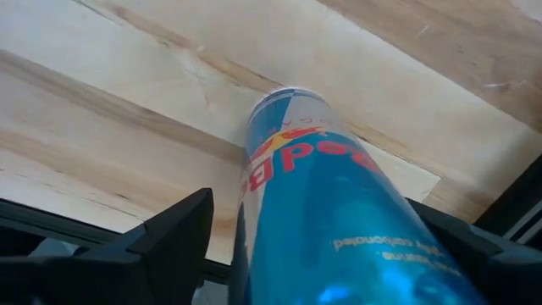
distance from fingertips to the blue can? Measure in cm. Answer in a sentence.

Measured at the fingertips, my distance to the blue can is 5.7 cm.

